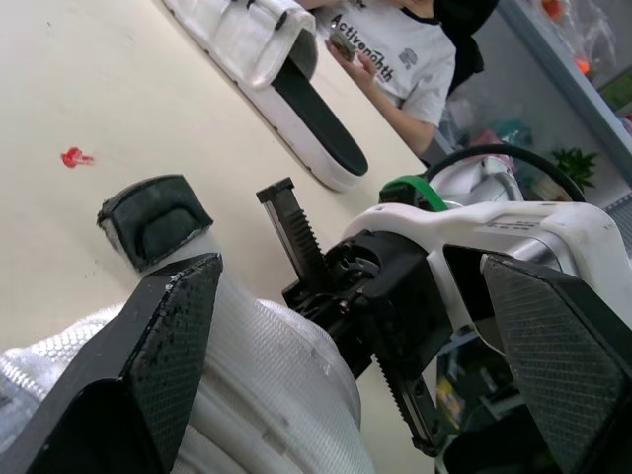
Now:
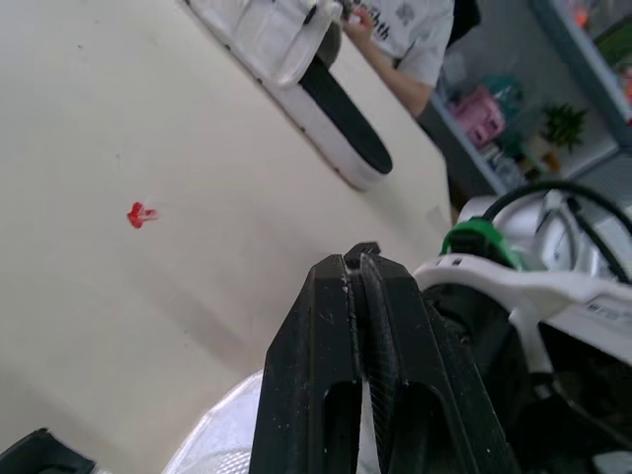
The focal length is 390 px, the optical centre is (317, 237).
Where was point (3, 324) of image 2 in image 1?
out of view
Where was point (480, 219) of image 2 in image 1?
[414, 176]
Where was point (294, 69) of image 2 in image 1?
[267, 71]
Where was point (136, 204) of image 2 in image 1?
[74, 149]
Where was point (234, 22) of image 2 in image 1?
[212, 29]
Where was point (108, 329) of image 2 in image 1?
[10, 241]
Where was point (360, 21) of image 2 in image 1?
[365, 65]
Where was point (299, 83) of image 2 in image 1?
[272, 84]
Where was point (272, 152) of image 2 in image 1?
[237, 141]
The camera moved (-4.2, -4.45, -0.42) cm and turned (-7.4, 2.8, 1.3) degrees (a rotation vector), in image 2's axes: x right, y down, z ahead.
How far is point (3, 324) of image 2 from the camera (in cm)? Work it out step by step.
In image 1: out of view, so can't triangulate
Depth by eye ≈ 11.2 cm
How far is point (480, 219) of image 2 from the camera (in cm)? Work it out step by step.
In image 1: (414, 176)
Lens distortion: small
Without the rotation = (414, 176) rotated by (7.4, -2.8, -1.3) degrees = (394, 122)
Disparity in y = 122 − 219 = -97 px
Pixels from centre = 122 − 237 = -115 px
Depth = (focal length × move down − pixels from centre × move ahead) / disparity = (390 × (-4.45) − (-115) × (-0.42)) / (-97) = (-1735.5 − 48.3) / (-97) = -1783.8 / (-97) = 18.4 cm
